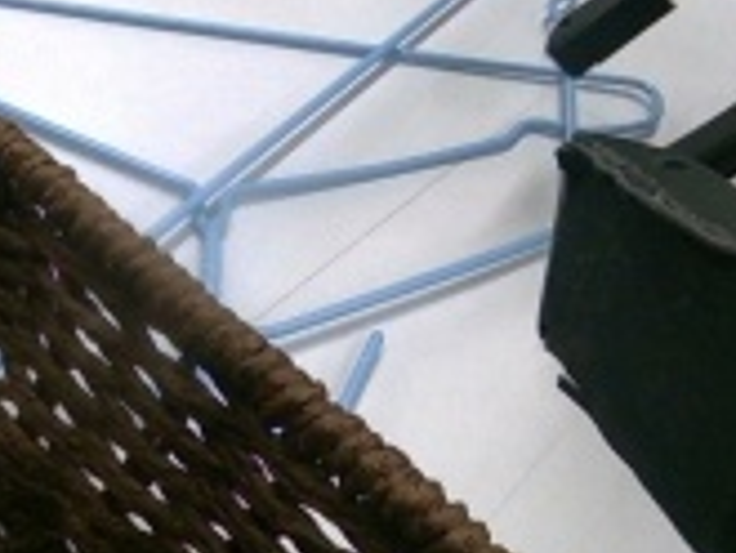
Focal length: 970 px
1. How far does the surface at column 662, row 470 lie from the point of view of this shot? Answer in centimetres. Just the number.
10.0
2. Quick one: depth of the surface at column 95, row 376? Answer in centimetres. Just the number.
17.8
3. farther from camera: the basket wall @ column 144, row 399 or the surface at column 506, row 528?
surface at column 506, row 528
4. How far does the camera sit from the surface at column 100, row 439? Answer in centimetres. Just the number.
18.4
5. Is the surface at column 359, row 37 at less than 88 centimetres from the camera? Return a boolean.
True
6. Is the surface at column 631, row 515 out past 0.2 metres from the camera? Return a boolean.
True
